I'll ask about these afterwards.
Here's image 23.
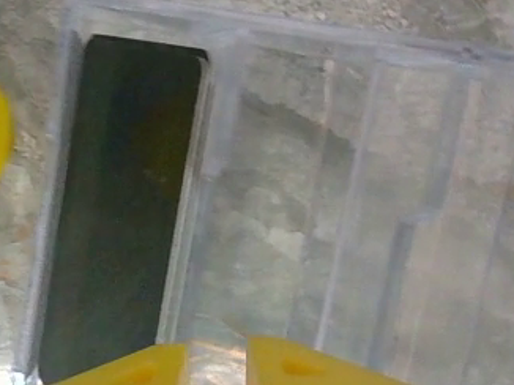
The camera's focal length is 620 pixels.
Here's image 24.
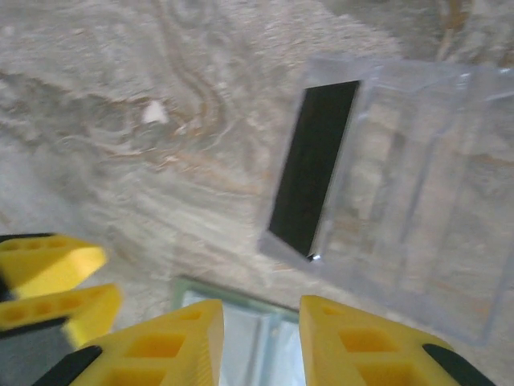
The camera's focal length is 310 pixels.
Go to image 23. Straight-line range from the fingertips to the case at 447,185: 77 mm.
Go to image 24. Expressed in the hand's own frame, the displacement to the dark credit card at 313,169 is 29 mm to the right, 13 mm up and 86 mm forward.
